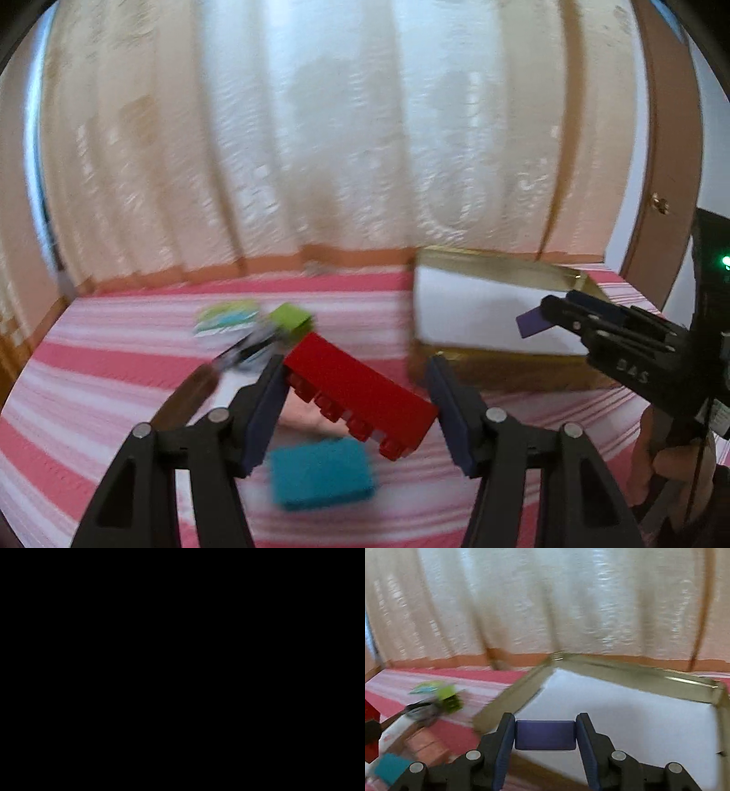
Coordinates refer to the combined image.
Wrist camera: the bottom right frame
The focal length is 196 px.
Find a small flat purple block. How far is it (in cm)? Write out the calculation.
Pixel: (544, 735)
Endpoints: (545, 720), (545, 751)
Apparent size = 751 - 720 = 31 px
Real size ≈ 1.8 cm
Distance = focal length · real size / apparent size = 196 · 1.8 / 31 = 11.4 cm
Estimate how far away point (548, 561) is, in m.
0.296
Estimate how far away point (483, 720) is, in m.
0.217
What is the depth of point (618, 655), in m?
0.332
